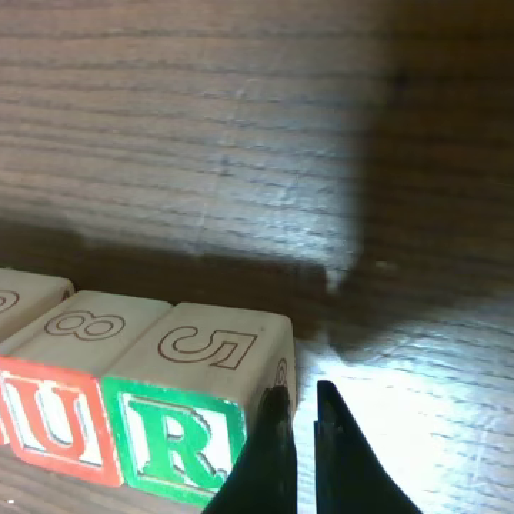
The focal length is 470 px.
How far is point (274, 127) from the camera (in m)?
0.091
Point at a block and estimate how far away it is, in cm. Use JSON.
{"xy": [46, 366], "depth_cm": 9.0}
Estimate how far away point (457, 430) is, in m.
0.104
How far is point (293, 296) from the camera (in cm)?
10.4
